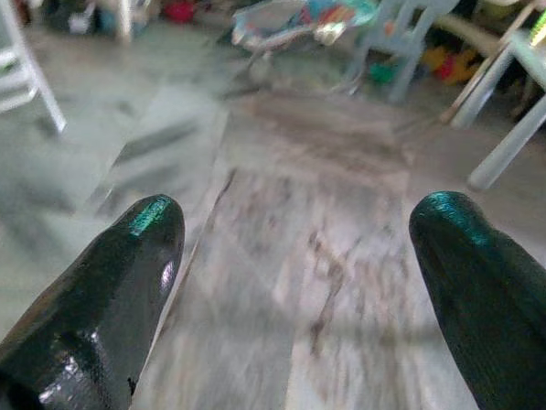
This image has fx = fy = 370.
which is nearer, the spot at pixel (139, 157) or the spot at pixel (503, 291)
A. the spot at pixel (139, 157)
B. the spot at pixel (503, 291)
Answer: B
At what distance from the camera does the spot at pixel (220, 229) appear?
A. 4.527 m
B. 1.731 m
C. 1.070 m
D. 2.799 m
Answer: C
Could you estimate how far the spot at pixel (1, 206) is from the camera?
A. 0.977 m
B. 0.520 m
C. 3.451 m
D. 1.836 m
Answer: A
Check whether the distance from the camera to the spot at pixel (252, 406) is below 0.5 m.
A. No
B. Yes
Answer: A
I'd like the distance from the camera to the spot at pixel (297, 203).
A. 1.196 m
B. 0.590 m
Answer: A
Where along the depth axis is the spot at pixel (305, 295), counting from the camera?
A. 0.977 m
B. 0.545 m
C. 0.304 m
Answer: A
